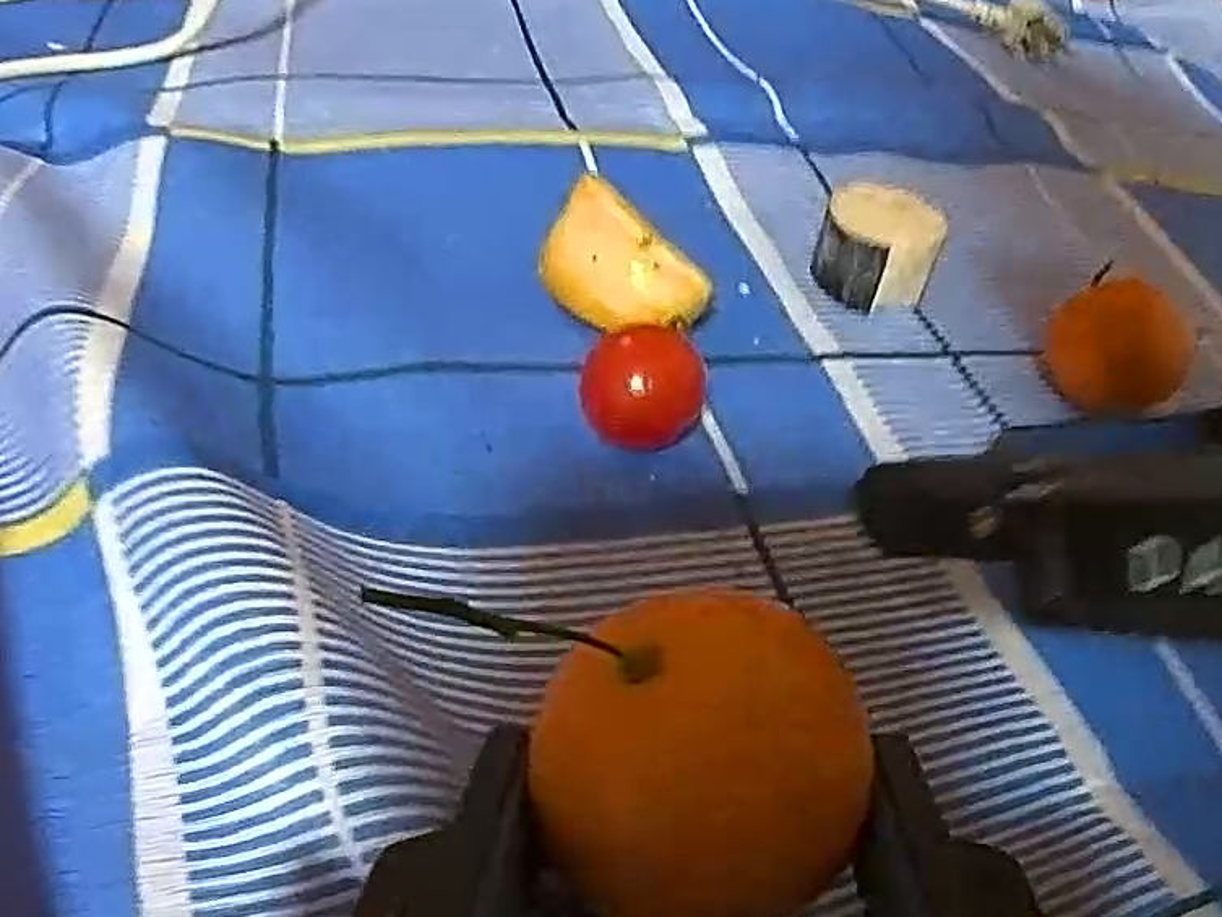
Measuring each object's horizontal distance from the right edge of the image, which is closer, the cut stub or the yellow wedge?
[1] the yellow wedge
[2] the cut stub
[2] the cut stub
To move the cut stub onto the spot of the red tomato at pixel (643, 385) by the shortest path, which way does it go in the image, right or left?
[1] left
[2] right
[1] left
